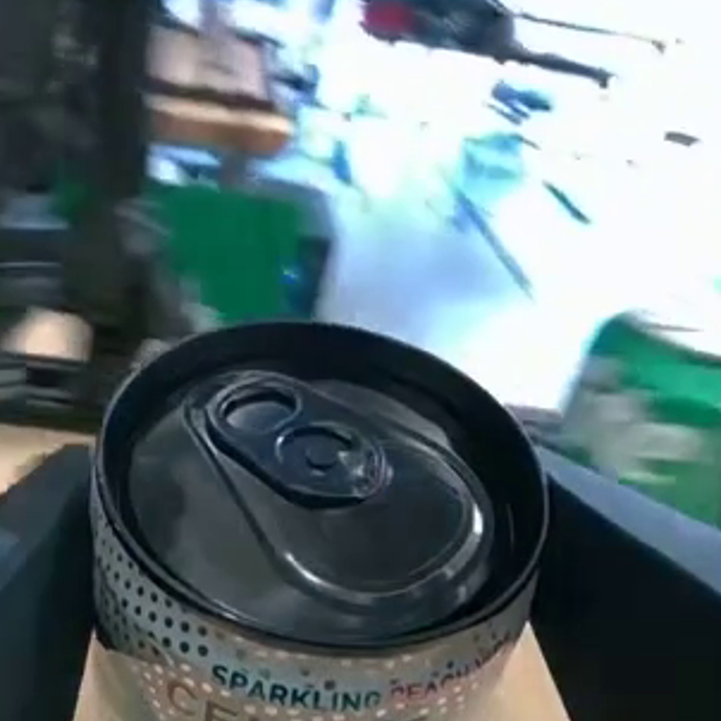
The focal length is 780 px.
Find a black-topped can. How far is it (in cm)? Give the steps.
Position in the image: (321, 493)
Edges: (96, 557), (538, 553)
Size in the image = sqrt((538 - 96)^2 + (557 - 553)^2) = 442 px
Real size ≈ 5.1 cm
Distance = focal length * real size / size in the image = 780 * 5.1 / 442 = 9.0 cm
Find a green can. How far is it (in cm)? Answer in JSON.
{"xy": [676, 385], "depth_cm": 25.2}
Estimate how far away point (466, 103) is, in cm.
385.4
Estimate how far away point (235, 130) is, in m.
1.551
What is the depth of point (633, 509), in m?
0.084
